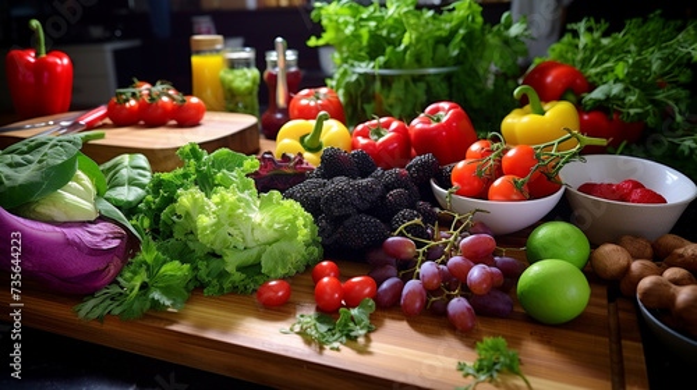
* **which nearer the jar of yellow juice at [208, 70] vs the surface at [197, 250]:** the surface at [197, 250]
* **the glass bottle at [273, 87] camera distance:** 112.0 cm
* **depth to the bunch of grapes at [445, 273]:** 68.2 cm
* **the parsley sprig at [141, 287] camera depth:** 68.9 cm
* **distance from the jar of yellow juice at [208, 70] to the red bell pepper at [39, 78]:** 25.5 cm
